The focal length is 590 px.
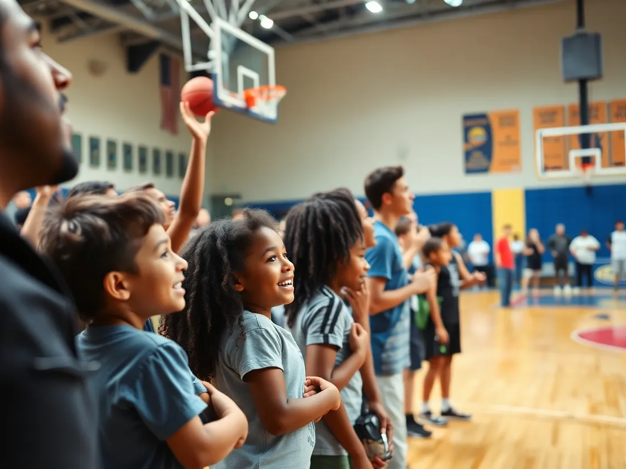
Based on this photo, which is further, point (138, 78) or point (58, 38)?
point (138, 78)

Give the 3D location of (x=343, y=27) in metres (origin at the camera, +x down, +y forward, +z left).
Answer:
(-5.49, 15.70, -0.81)

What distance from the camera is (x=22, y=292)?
1.81ft

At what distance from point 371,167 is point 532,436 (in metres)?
12.4

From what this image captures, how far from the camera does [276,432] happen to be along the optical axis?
1.54 m

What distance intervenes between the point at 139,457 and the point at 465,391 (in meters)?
4.51

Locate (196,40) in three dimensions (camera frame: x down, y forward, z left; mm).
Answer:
(-5186, 15807, 3110)

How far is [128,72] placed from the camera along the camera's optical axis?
48.2 feet

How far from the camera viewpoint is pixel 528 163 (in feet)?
48.0

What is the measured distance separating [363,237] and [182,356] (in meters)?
1.40

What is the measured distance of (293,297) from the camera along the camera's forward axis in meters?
1.80

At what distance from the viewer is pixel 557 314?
971 centimetres

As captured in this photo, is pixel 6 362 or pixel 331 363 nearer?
pixel 6 362

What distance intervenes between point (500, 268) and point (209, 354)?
384 inches

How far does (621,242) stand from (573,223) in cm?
208

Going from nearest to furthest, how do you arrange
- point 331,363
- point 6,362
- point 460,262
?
point 6,362 → point 331,363 → point 460,262

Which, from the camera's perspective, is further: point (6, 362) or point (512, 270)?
point (512, 270)

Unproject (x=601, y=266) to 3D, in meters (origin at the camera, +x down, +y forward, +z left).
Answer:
(0.73, 13.58, -6.56)

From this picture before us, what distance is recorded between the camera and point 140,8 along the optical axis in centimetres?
1175

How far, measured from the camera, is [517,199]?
48.0 ft

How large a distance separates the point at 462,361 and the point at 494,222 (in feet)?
29.8

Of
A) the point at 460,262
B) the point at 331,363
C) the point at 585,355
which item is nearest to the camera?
the point at 331,363

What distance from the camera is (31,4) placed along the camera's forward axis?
460 inches
